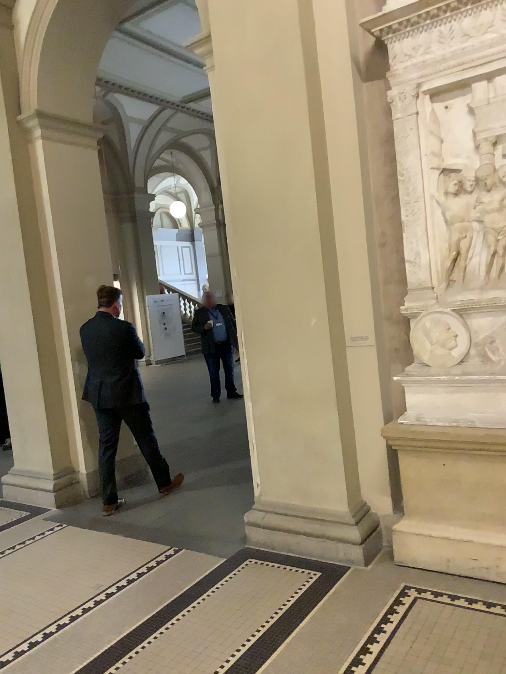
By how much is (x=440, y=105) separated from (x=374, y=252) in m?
0.84

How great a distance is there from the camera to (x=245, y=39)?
3.23 meters

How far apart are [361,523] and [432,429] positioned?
71cm

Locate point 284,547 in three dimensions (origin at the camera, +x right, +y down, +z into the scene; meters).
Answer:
(0.18, 1.27, 3.34)

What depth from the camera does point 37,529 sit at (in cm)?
409

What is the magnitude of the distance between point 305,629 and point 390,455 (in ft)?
3.67

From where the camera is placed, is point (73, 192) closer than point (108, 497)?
No

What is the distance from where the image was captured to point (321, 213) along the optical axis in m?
3.19

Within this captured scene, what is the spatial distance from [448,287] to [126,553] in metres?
2.51

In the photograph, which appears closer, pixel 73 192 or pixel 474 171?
pixel 474 171

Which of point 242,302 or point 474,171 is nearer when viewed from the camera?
point 474,171

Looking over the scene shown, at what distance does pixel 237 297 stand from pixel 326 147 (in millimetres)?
1022

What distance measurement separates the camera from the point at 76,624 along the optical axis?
2.80 metres

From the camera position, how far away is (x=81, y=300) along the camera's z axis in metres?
4.91

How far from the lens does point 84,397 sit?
4.48 metres

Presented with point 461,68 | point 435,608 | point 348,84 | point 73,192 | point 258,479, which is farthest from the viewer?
point 73,192

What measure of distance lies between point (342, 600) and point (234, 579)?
25.0 inches

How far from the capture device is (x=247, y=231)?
3404 millimetres

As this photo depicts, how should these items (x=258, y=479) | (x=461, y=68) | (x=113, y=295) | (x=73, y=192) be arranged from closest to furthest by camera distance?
1. (x=461, y=68)
2. (x=258, y=479)
3. (x=113, y=295)
4. (x=73, y=192)

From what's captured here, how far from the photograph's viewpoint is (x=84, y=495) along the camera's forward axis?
4.73m

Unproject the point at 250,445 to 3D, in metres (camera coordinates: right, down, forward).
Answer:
(-0.02, 0.69, 3.54)

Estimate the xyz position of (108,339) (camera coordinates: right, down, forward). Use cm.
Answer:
(-111, 4, 428)

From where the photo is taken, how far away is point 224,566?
3.24m
